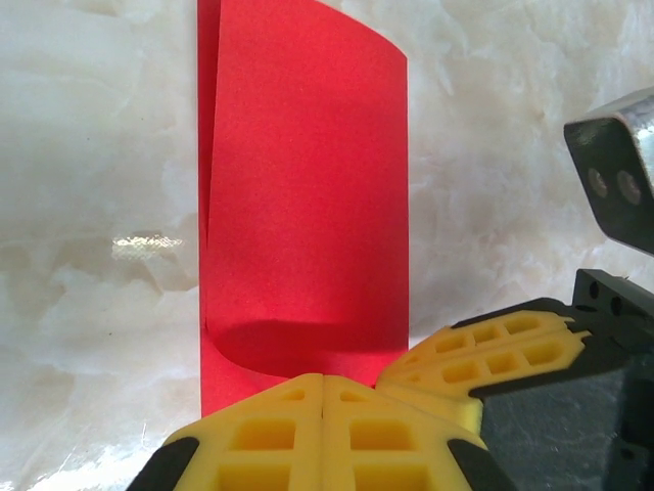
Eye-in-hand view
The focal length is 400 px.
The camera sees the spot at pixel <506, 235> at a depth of 22.9 centimetres.
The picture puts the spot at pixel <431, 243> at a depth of 19.6 centimetres.
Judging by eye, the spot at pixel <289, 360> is 15.6 centimetres from the camera.
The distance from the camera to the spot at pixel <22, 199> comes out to 10.8 centimetres.
